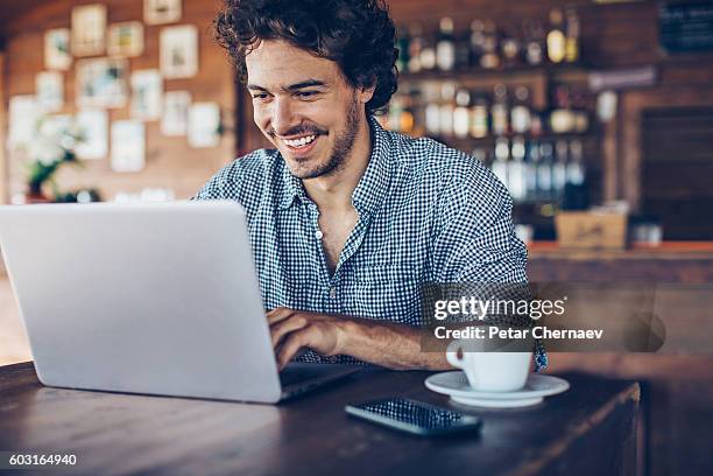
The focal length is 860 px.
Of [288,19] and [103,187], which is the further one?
[103,187]

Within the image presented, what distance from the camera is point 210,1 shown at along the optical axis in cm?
656

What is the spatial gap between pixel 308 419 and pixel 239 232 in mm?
248

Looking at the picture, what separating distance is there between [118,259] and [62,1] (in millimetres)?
6637

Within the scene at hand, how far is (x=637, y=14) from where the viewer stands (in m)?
5.50

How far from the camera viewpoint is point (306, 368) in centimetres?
140

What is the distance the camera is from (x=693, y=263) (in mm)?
3432

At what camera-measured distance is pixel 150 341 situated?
1.18 metres

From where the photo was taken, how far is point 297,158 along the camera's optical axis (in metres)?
1.78

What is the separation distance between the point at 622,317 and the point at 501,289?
1.96 m

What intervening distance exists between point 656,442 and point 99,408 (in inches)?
79.1

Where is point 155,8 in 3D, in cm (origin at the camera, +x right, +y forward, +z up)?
(-157, 675, 179)

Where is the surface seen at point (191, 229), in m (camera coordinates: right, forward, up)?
(-0.20, 1.06, 0.01)

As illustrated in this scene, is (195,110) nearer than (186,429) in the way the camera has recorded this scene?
No

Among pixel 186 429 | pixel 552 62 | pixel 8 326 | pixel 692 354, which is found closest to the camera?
pixel 186 429

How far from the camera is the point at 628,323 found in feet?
11.3

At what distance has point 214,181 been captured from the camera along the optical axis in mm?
2025

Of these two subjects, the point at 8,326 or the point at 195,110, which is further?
the point at 195,110

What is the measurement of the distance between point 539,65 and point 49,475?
193 inches

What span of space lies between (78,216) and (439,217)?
0.85m

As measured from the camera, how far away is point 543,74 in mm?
5469

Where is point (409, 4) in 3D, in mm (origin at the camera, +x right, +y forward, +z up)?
(370, 6035, 1630)

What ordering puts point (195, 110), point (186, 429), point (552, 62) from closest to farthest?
1. point (186, 429)
2. point (552, 62)
3. point (195, 110)
